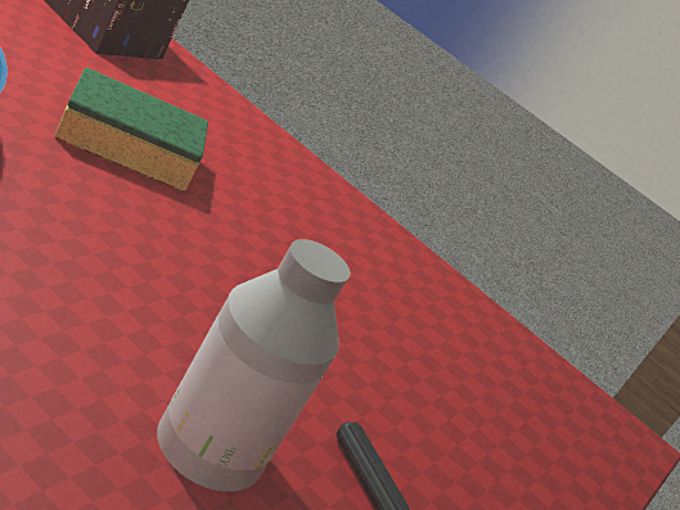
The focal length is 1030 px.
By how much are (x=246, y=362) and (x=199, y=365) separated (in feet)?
0.101

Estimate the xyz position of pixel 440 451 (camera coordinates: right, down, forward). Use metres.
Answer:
(0.059, 0.116, 0.609)

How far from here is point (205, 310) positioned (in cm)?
61.0

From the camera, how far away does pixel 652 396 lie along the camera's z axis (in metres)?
1.821

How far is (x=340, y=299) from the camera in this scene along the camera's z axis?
0.696m

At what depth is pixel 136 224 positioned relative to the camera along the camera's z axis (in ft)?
2.132

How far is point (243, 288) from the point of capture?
47.2 centimetres

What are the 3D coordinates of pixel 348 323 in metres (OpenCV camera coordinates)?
(0.006, 0.045, 0.677)

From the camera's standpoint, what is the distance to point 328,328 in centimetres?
46.7

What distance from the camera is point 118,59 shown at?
83.8 cm

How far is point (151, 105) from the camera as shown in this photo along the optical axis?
72.3cm
